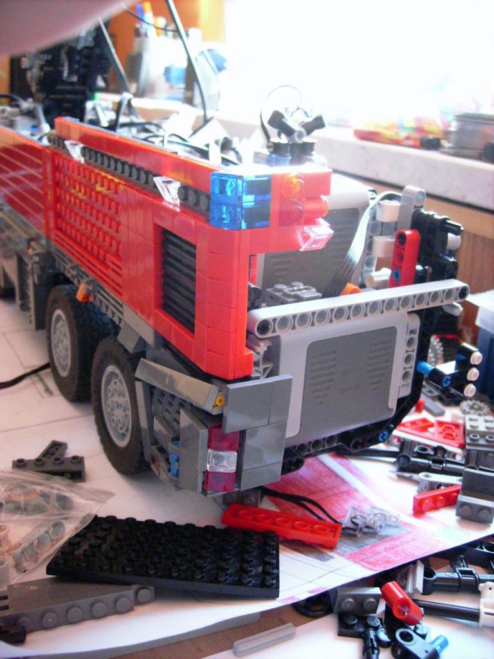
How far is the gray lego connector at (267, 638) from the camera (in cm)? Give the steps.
Opposite edges: (232, 652), (296, 629)
Actual span: about 2.5 cm
Span in the image = sqrt((296 - 232)^2 + (652 - 629)^2) = 68 px
Focal length: about 610 px
Distance = focal length * actual span / span in the image = 610 * 2.5 / 68 = 22.4 cm
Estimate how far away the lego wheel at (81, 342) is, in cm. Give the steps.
Opposite edges: (71, 285), (71, 402)
Actual span: about 6.7 cm
Span in the image = 402 - 285 = 117 px
Distance = focal length * actual span / span in the image = 610 * 6.7 / 117 = 34.9 cm
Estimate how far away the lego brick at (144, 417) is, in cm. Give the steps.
Opposite edges: (140, 380), (149, 464)
Actual span: about 3.3 cm
Span in the image = sqrt((149 - 140)^2 + (464 - 380)^2) = 84 px
Distance = focal length * actual span / span in the image = 610 * 3.3 / 84 = 24.0 cm
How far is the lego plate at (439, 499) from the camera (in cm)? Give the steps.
Opposite edges: (412, 506), (460, 492)
Actual span: about 2.2 cm
Span in the image = sqrt((460 - 412)^2 + (506 - 492)^2) = 50 px
Distance = focal length * actual span / span in the image = 610 * 2.2 / 50 = 26.8 cm
